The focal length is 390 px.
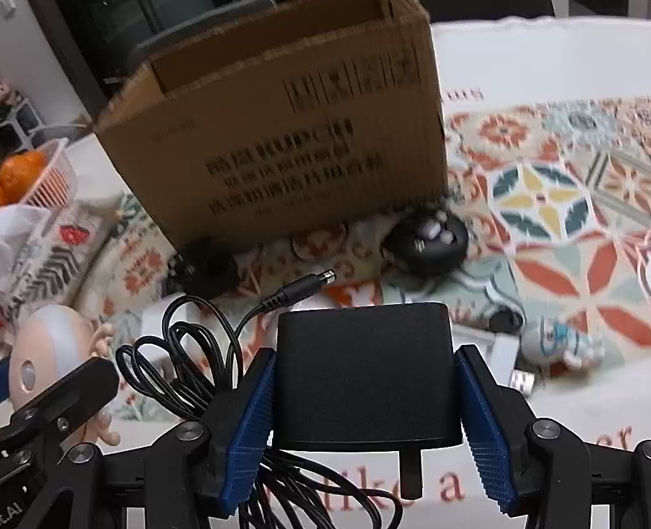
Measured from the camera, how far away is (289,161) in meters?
0.252

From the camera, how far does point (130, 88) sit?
10.61 inches

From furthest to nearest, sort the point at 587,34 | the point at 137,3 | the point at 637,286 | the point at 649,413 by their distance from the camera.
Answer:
the point at 137,3
the point at 587,34
the point at 637,286
the point at 649,413

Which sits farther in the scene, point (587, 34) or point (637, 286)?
point (587, 34)

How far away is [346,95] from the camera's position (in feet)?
0.709

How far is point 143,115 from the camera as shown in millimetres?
211

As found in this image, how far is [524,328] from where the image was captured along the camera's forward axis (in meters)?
0.209

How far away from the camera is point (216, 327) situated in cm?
28.1

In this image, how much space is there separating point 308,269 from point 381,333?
190 mm

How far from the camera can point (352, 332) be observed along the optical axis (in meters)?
0.102

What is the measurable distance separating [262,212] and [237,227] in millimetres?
25

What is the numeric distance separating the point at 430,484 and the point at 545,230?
190 mm

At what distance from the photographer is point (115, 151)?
228 mm

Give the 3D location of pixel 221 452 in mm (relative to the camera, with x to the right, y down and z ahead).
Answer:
(-22, 39, 72)

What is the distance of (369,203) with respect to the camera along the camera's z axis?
290 millimetres

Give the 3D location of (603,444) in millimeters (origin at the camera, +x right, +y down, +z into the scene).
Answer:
(147, 100, 153)

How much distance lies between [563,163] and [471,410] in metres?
0.283

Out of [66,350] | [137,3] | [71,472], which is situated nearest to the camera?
[71,472]

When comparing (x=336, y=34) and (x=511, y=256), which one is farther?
(x=511, y=256)

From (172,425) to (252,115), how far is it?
0.212m

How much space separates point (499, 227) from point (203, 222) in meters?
0.222

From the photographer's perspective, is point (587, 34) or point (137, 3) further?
point (137, 3)

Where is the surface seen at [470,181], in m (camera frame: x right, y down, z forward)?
(0.119, -0.069, 0.297)
